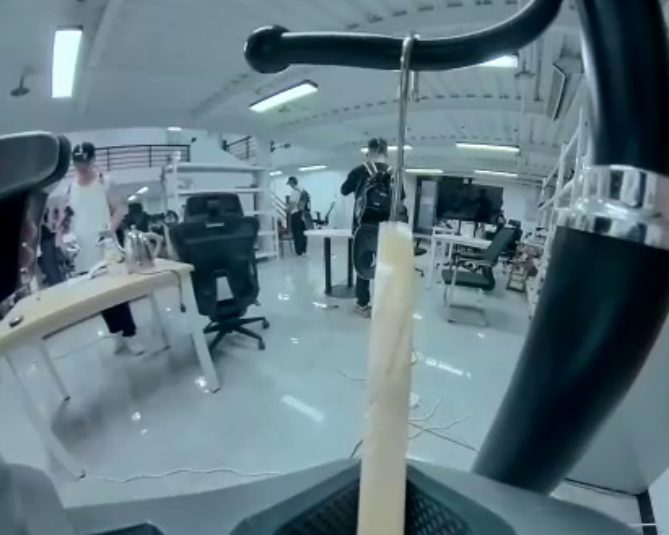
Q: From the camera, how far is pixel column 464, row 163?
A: Estimated at 493.4 cm.
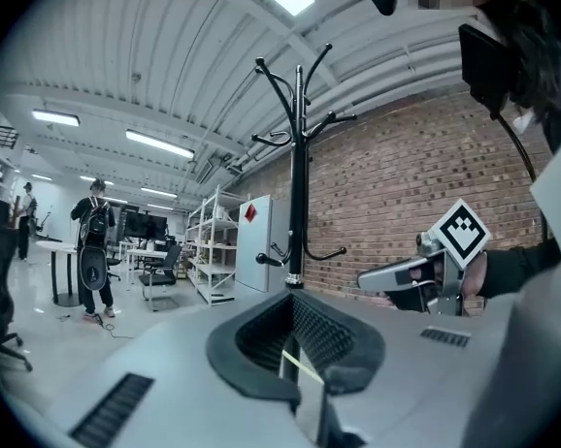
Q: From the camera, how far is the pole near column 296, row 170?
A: Estimated at 37.3 cm.
